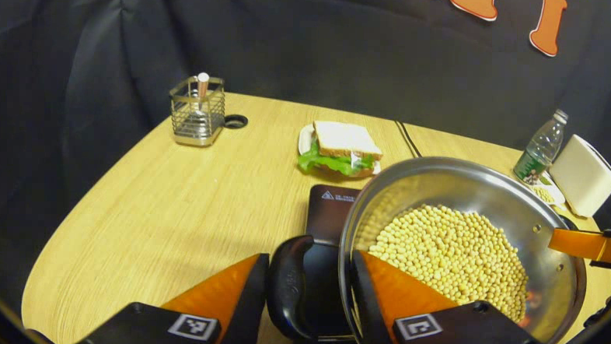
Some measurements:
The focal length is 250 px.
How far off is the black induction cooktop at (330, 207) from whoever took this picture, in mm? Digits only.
280
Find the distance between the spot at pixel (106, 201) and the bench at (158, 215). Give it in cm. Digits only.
8.9
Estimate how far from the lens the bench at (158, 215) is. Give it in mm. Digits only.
275
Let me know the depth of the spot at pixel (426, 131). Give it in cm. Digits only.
62.7
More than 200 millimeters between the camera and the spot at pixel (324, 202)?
Yes.
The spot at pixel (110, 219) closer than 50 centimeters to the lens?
Yes.
